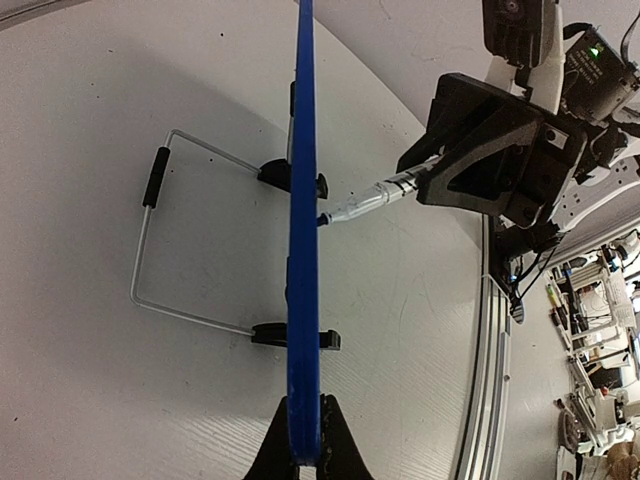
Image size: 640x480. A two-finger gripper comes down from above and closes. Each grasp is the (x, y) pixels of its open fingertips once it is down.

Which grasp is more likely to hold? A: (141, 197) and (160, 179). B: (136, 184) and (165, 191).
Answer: B

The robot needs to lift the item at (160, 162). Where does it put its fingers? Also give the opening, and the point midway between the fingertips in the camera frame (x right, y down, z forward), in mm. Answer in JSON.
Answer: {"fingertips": [[132, 182], [169, 193]], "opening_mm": 32, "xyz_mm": [-126, -36, 246]}

